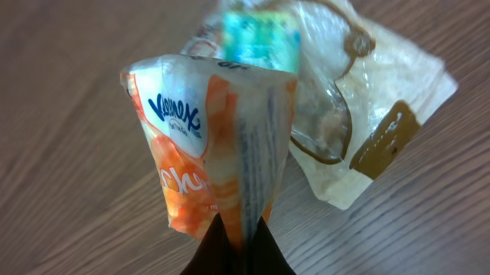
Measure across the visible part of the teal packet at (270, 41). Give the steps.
Real span ≈ 5.1 cm
Edges: (222, 39), (300, 43)
Span in pixels = √((300 − 222)² + (43 − 39)²) = 78 px
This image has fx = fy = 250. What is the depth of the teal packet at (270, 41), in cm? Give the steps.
Distance = focal length × real span / span in pixels = 250 × 5.1 / 78 = 16.3 cm
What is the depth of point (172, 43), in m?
0.254
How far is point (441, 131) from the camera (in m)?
0.236
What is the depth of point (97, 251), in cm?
31.0
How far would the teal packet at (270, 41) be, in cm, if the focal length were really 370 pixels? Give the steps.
Distance = focal length × real span / span in pixels = 370 × 5.1 / 78 = 24.2 cm
